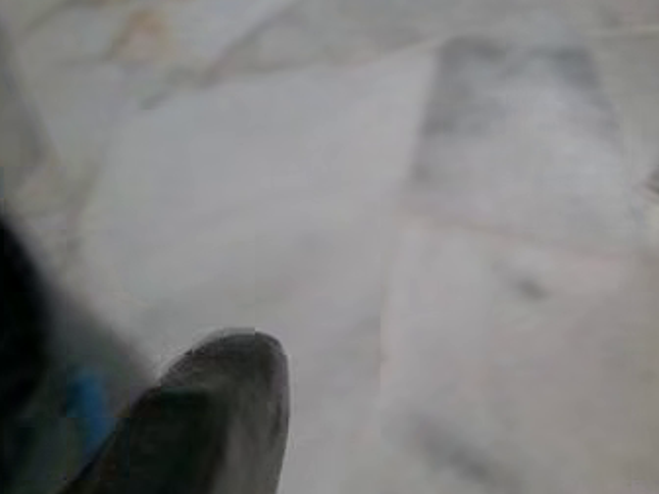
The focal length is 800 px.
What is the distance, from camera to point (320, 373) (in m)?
0.73

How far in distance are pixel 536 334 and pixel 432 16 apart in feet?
1.16

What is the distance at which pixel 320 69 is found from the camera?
0.84 metres

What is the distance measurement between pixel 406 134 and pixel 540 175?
0.456ft

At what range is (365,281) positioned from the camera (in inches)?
29.87

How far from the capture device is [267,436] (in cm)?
8.5

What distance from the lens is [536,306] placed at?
2.412 ft

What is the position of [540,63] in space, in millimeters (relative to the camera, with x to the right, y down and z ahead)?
(216, -188, 828)

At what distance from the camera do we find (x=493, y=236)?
763 mm

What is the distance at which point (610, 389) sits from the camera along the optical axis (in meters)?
0.70

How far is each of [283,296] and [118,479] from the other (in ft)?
2.31

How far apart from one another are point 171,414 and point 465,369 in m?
0.67

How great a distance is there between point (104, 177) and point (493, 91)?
0.41 metres

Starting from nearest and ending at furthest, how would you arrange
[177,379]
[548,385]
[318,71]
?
1. [177,379]
2. [548,385]
3. [318,71]

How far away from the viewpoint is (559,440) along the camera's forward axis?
0.69 m

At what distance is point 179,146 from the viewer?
83.6cm

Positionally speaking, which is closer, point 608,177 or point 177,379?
point 177,379

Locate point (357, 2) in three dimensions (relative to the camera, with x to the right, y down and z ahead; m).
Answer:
(0.029, -0.255, 0.861)

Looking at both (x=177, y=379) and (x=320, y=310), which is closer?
(x=177, y=379)

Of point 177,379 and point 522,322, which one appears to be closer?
point 177,379

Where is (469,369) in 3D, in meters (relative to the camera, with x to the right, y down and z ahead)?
(0.127, 0.112, 0.719)

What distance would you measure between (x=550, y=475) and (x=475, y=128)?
0.35 m

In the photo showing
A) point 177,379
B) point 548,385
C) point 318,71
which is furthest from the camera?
point 318,71
